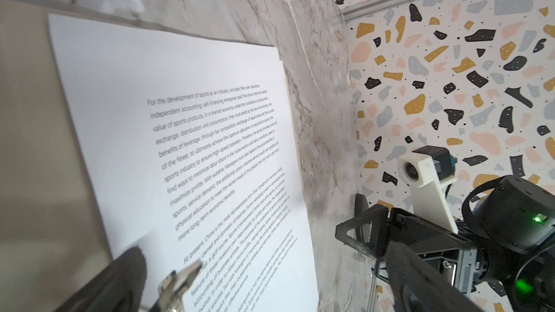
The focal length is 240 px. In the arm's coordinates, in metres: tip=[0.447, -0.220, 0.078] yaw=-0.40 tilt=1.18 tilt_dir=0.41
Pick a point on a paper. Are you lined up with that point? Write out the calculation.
Paper: pixel (181, 109)
Spot straight below the gripper: (155, 247)
Error right in the image: about 0.006 m
Error up in the image: about 0.072 m
Image right, in the arm's axes = (cos(yaw), sin(yaw)) = (cos(-0.40), sin(-0.40)) = (0.921, -0.389)
Image up, in the arm's axes = (-sin(yaw), cos(yaw)) = (0.389, 0.921)
Move = error right * image right + error up * image up = 0.006 * (0.921, -0.389) + 0.072 * (0.389, 0.921) = (0.034, 0.064) m
New position = tip + move = (0.447, -0.220) + (0.034, 0.064) = (0.481, -0.156) m
Distance to move = sqrt(0.034^2 + 0.064^2) = 0.072 m
Lined up (within 0.02 m)? 0.072 >= 0.02, so no
